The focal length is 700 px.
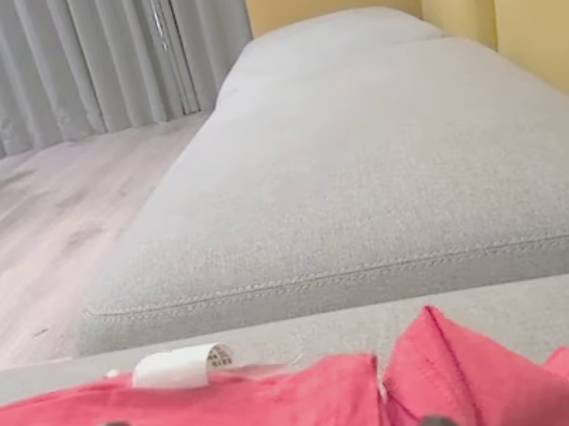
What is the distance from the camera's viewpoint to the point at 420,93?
944 mm

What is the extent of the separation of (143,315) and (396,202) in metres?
0.234

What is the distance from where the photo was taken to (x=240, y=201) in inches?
27.20

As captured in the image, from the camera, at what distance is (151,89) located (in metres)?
3.723

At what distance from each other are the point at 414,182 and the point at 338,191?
0.223 ft

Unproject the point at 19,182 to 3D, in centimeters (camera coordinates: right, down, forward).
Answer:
(-114.4, -12.6, 308.7)

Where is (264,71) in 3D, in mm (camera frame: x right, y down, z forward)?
(-46, -304, 1674)

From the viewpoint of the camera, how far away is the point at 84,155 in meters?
3.321

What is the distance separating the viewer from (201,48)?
365.5cm

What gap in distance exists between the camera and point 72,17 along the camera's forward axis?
366.1cm

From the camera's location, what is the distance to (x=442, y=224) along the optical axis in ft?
1.870

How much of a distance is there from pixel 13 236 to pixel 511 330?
2.165 metres

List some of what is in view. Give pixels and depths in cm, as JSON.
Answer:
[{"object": "grey sofa", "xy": [374, 175], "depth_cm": 66.6}]

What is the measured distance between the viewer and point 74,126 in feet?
12.517

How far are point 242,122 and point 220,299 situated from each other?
1.782 feet
